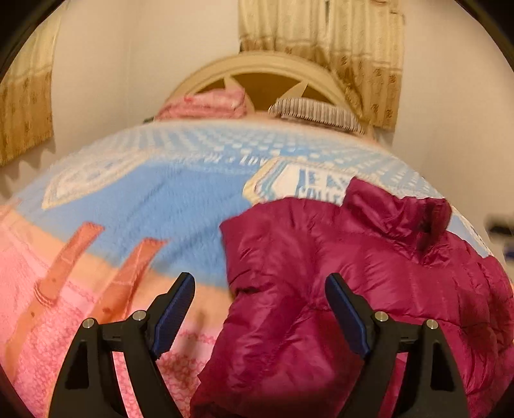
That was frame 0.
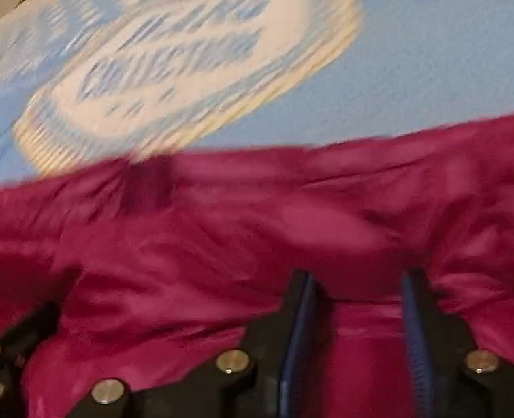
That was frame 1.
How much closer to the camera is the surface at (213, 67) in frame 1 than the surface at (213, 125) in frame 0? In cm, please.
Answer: 46.8
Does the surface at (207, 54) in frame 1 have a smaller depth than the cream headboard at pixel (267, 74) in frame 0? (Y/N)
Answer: Y.
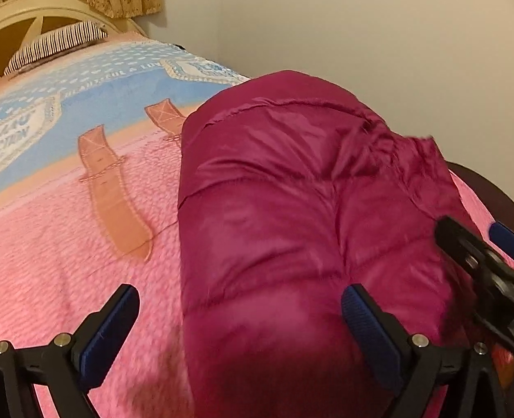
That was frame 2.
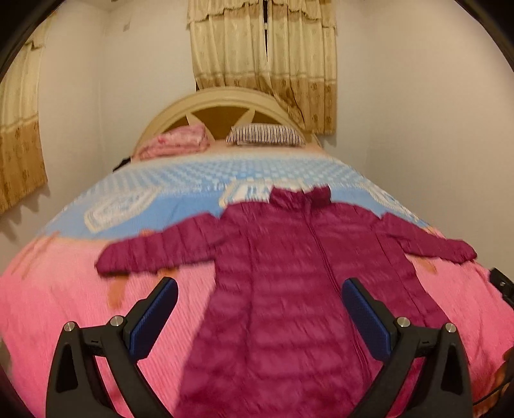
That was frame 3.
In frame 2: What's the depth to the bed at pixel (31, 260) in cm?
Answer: 15.8
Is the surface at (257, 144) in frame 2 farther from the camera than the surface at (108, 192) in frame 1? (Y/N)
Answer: N.
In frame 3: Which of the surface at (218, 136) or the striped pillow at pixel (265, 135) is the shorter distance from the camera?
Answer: striped pillow at pixel (265, 135)
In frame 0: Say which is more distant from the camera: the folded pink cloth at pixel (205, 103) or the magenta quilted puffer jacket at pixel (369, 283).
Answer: folded pink cloth
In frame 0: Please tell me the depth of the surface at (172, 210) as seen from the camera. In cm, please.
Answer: 24.3
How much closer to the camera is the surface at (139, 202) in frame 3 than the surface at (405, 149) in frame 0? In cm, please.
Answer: 71.9
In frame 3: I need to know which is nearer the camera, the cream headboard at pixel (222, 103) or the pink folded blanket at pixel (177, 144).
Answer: pink folded blanket
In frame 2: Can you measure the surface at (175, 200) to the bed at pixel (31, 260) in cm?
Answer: 15.5
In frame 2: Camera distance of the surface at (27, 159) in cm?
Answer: 26.1
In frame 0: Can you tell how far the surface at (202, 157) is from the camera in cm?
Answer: 41.3
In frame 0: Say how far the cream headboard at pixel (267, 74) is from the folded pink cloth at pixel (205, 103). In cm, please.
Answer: 58.1
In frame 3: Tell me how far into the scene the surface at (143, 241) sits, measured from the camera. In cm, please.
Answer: 41.8
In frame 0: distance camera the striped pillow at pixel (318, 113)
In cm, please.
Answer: 107.1
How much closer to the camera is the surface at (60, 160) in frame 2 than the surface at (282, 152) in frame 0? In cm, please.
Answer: 22.1
